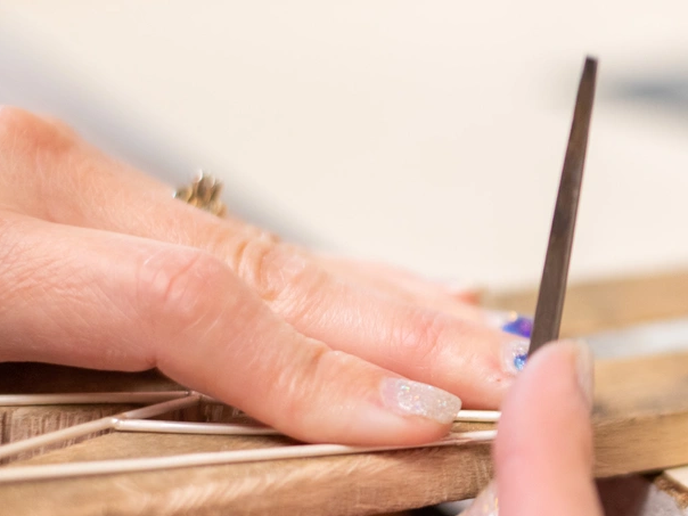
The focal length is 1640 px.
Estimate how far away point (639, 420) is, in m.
0.267
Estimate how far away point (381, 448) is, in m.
0.251
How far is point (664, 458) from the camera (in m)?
0.273
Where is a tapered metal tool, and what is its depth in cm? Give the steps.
Location: (564, 216)
Opposite edges: (532, 353), (591, 57)
Size in the image = √((591 - 532)² + (353 - 57)²) = 302 px
Real size ≈ 4.7 cm
Depth = focal length · real size / size in the image = 1640 · 4.7 / 302 = 25.5 cm
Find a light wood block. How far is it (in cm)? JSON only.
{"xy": [369, 485], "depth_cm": 24.8}
